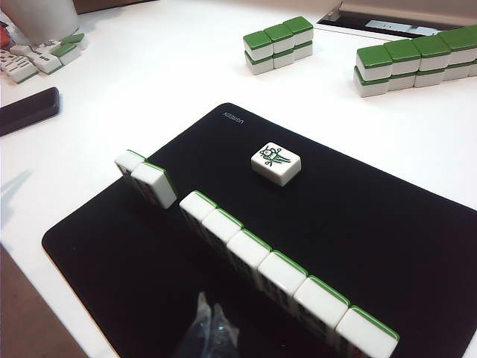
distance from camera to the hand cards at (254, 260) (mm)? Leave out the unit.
254
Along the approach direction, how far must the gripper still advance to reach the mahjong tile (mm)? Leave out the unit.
245
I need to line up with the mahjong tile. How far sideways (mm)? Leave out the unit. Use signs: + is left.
-39
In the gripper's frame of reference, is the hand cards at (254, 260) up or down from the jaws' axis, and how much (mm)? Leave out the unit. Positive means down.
104
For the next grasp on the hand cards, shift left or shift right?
right
